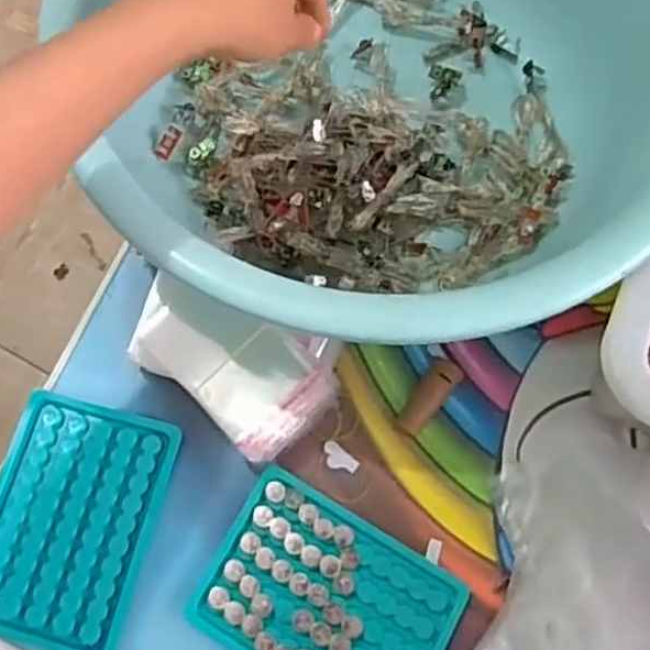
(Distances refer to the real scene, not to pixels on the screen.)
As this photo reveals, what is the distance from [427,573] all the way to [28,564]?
0.733 feet

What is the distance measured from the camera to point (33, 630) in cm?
40.9

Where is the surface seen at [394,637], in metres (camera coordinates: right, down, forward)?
(0.036, 0.167, 0.419)

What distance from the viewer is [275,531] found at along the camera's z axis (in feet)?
1.41

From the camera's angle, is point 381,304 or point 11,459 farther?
point 11,459

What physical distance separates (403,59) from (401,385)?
0.745ft

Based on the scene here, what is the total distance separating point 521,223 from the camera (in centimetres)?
45.4

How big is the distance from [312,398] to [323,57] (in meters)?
0.24

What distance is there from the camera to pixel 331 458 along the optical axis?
0.45 m

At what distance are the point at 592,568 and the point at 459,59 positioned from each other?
33.3cm

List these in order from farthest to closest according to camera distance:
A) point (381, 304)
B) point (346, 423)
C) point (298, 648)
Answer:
point (346, 423), point (298, 648), point (381, 304)

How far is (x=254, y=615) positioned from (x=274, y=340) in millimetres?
151

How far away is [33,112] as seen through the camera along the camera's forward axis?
0.877 ft

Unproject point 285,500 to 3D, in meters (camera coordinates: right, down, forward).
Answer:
(-0.024, 0.099, 0.434)

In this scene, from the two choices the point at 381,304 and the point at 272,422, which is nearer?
the point at 381,304

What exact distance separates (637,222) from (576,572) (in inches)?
7.05

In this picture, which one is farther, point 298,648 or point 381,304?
point 298,648

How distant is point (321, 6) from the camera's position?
395 millimetres

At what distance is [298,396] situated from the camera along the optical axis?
0.43m

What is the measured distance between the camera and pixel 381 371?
1.515 feet

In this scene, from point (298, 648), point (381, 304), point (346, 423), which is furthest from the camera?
point (346, 423)

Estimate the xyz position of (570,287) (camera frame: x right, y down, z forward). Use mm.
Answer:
(113, -19, 350)

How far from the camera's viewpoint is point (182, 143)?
1.588 feet
